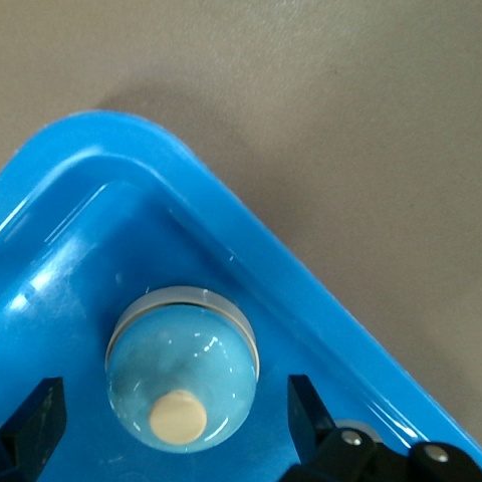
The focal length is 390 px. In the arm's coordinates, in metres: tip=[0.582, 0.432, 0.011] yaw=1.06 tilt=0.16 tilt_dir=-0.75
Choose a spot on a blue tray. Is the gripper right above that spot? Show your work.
Blue tray: at (103, 213)
Where the gripper would land: (175, 384)
Offset right in the image: about -0.028 m
Offset up in the image: about 0.072 m
Image right, in the arm's axes = (cos(yaw), sin(yaw)) = (cos(1.06), sin(1.06)) = (0.489, 0.872)
Image up, in the arm's axes = (-sin(yaw), cos(yaw)) = (-0.872, 0.489)
Move = offset right * image right + offset up * image up = -0.028 * (0.489, 0.872) + 0.072 * (-0.872, 0.489) = (-0.076, 0.011) m
Goal = tip + move = (0.582, 0.432) + (-0.076, 0.011) = (0.506, 0.443) m
Distance to move = sqrt((-0.076)^2 + 0.011^2) = 0.077 m
Lined up (within 0.02 m)? 0.077 >= 0.02, so no
